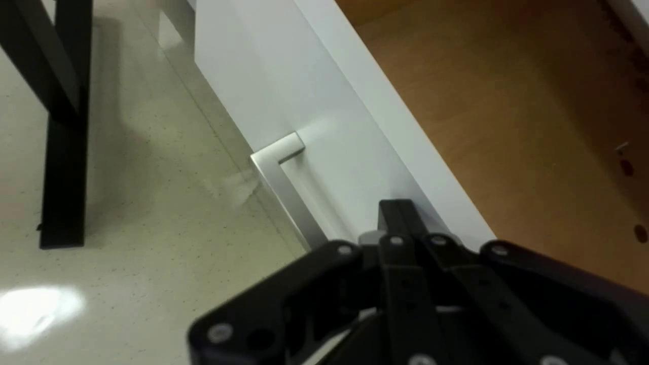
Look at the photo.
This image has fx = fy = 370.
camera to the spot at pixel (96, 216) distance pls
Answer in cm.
85.8 centimeters.
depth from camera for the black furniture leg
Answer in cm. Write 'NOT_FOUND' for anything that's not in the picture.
78.8 centimeters.
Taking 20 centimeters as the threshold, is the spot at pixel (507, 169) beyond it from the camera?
Yes.
